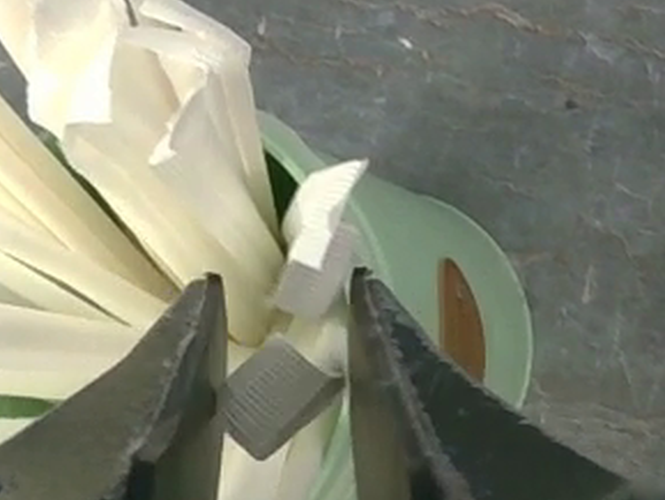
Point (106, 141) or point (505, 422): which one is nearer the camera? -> Point (505, 422) is closer to the camera.
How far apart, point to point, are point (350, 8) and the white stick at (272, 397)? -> Somewhere around 25.0 cm.
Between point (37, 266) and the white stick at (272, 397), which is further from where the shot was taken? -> Point (37, 266) is the farther one.
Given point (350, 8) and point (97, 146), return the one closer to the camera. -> Point (97, 146) is in front.
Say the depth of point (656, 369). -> Close to 31.7 cm.
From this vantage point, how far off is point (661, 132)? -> Maybe 32.2 cm.
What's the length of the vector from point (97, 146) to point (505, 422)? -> Best guess: 6.6 cm.
